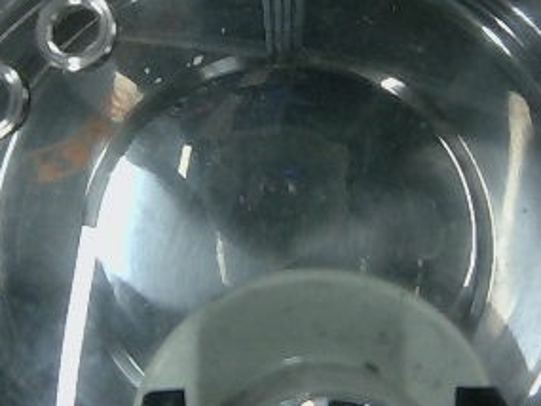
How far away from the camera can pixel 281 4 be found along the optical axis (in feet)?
0.687

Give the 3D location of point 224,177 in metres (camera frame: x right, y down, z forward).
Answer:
(-0.012, -0.007, 0.225)

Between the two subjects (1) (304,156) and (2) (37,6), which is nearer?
(2) (37,6)

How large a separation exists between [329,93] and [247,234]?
0.042 meters

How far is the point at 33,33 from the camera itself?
19.6 cm

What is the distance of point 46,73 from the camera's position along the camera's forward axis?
203 mm

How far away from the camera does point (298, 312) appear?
169mm

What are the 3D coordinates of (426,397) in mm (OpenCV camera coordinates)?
(27, 34, 159)

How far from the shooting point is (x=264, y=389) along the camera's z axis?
5.89 inches

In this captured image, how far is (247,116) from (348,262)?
48 mm

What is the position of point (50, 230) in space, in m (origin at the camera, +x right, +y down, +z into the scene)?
(-0.055, 0.007, 0.220)

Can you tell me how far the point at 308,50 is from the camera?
0.219m

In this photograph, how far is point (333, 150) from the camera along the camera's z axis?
0.228 meters

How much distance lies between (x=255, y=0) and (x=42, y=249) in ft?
0.266

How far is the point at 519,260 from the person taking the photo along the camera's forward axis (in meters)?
0.238

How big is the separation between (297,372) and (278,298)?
0.021 meters

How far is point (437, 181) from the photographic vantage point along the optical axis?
0.234 m

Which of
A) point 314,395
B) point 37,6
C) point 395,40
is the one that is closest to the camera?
point 314,395

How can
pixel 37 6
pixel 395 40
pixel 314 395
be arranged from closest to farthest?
pixel 314 395, pixel 37 6, pixel 395 40

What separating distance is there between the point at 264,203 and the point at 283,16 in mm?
49

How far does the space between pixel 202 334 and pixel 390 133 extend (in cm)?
8.4

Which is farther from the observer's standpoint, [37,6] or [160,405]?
[37,6]

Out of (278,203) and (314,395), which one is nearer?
(314,395)
